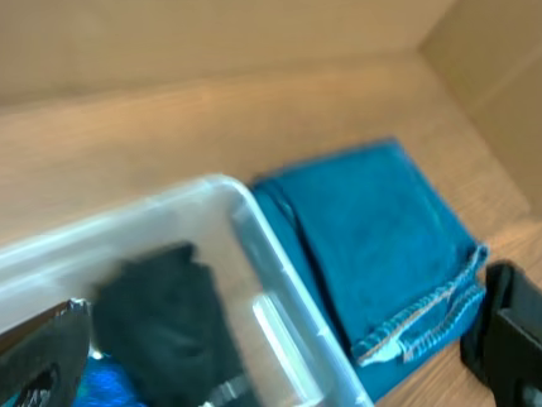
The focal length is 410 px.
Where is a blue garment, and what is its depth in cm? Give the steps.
Location: (385, 254)
Edges: (331, 157), (442, 347)
Apparent span = sqrt((442 - 331)**2 + (347 - 157)**2) = 220 px
True span ~ 25.6 cm
Distance = focal length * true span / apparent span = 410 * 25.6 / 220 = 47.7 cm
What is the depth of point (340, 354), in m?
0.290
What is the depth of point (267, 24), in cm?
51.7
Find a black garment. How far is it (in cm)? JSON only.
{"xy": [158, 314], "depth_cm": 28.8}
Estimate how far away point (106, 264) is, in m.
0.303
